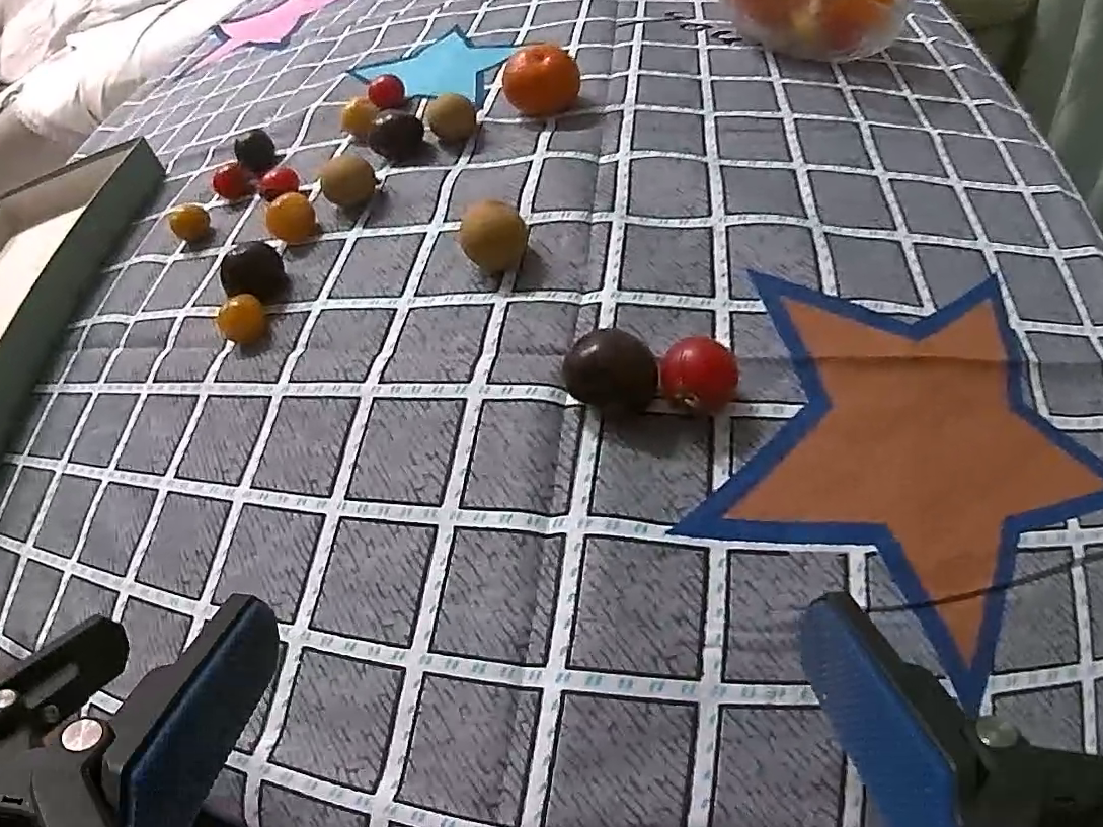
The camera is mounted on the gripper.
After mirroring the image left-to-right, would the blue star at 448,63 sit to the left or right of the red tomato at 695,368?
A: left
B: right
B
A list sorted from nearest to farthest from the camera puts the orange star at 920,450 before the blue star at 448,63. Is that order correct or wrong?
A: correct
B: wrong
A
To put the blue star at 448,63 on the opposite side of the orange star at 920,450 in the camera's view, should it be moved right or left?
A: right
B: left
A
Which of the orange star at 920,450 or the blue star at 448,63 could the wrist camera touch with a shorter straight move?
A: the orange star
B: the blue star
A
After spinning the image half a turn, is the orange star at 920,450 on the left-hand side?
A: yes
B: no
A
